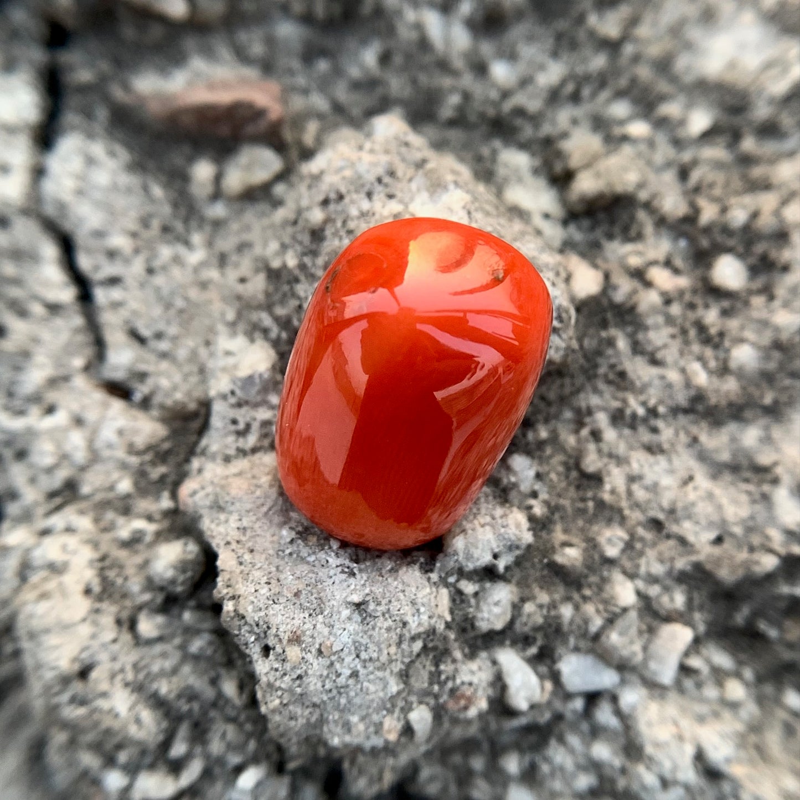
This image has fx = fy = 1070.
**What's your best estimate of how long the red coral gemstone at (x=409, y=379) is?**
Along its longest axis, the red coral gemstone at (x=409, y=379) measures 1.3 centimeters.

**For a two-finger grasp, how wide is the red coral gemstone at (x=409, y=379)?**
To fit around the red coral gemstone at (x=409, y=379), the fingers should spread 0.9 centimeters.

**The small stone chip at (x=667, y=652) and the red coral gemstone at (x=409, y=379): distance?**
A straight line from the small stone chip at (x=667, y=652) to the red coral gemstone at (x=409, y=379) would be 1.7 centimeters long.

